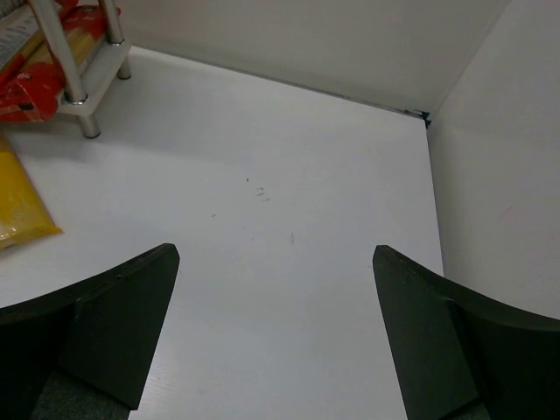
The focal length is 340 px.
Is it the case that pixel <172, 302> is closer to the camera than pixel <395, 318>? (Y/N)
N
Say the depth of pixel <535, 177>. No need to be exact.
41 cm
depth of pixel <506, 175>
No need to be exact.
47 cm
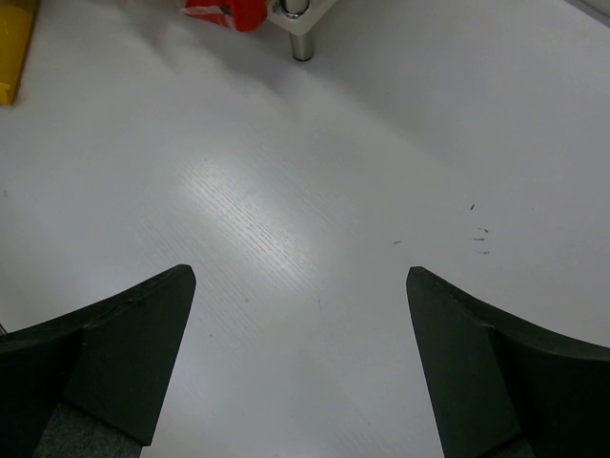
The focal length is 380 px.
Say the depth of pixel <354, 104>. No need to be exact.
42 cm
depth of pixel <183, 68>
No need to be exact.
45 cm
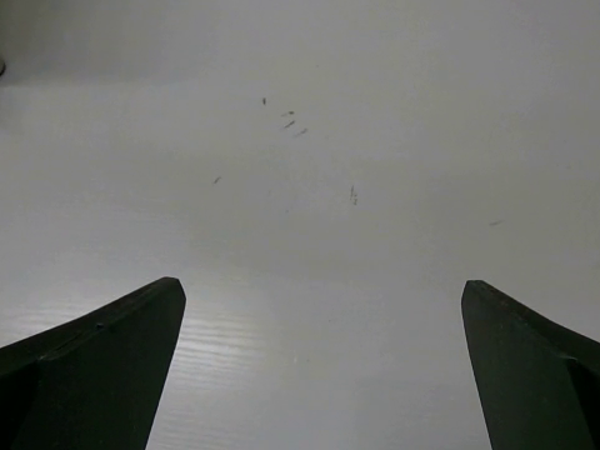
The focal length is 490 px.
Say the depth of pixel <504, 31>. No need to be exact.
46 cm
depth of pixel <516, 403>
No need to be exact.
10 cm
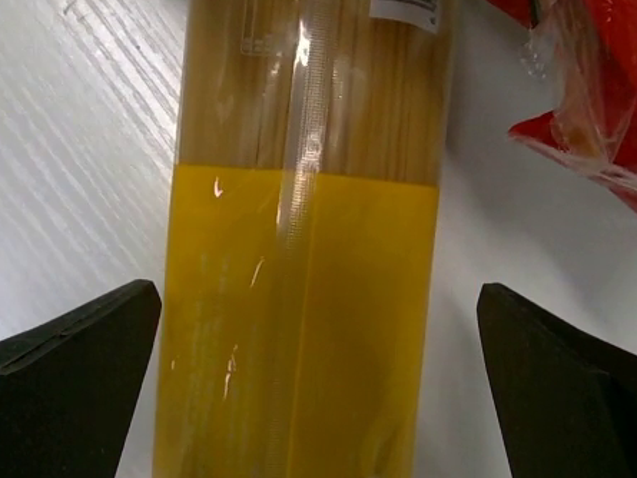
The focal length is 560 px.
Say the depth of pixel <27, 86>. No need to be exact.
18 cm
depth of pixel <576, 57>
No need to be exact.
9 cm
